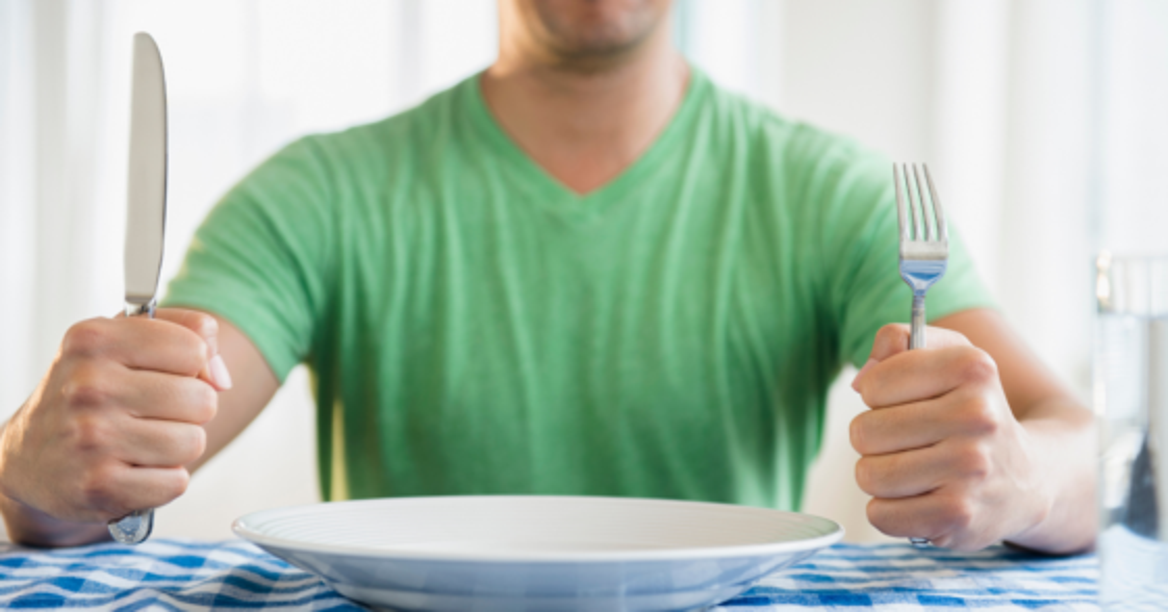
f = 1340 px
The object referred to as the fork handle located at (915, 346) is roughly 118 mm long.
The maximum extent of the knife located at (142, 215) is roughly 237 mm.
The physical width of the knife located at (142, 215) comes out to 18 mm.
